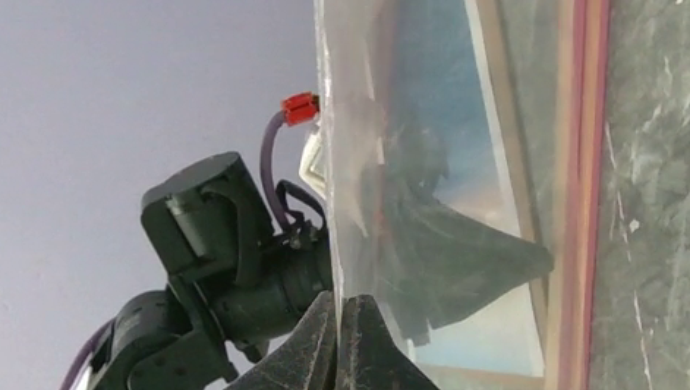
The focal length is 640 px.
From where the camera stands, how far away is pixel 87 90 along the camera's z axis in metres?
0.81

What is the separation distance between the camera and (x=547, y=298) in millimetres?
435

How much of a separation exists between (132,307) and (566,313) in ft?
0.91

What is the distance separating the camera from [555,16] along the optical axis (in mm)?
396

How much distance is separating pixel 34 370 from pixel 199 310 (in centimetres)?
49.0

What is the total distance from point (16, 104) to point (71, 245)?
0.18 metres

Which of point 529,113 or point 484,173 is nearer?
point 529,113

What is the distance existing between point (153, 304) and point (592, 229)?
27.8 centimetres

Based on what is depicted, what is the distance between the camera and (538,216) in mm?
440

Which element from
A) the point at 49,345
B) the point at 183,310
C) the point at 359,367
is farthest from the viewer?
the point at 49,345

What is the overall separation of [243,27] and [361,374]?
839 millimetres

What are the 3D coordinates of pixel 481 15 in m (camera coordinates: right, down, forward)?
(0.106, -0.139, 0.496)

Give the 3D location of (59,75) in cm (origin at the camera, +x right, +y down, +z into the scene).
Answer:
(-35.4, -14.7, 81.0)

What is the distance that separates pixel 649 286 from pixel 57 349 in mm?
675

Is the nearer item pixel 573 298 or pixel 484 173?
pixel 573 298

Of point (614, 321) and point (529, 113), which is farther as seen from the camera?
point (529, 113)

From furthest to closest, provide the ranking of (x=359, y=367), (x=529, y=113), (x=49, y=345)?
(x=49, y=345) → (x=529, y=113) → (x=359, y=367)

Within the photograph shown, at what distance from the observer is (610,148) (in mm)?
369

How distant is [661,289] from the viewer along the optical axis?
0.34 meters

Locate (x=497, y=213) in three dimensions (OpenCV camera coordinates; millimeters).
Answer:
(121, 15, 498)

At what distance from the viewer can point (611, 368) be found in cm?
38.4

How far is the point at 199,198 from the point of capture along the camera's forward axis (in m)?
0.37

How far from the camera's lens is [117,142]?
814mm
